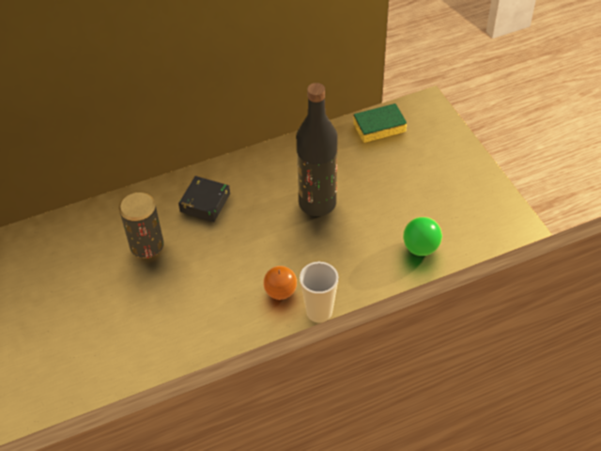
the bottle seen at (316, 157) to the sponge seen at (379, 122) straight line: 30 cm
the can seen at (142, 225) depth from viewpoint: 165 cm
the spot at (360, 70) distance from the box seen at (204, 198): 67 cm
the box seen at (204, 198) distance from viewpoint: 178 cm
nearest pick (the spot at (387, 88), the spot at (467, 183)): the spot at (467, 183)
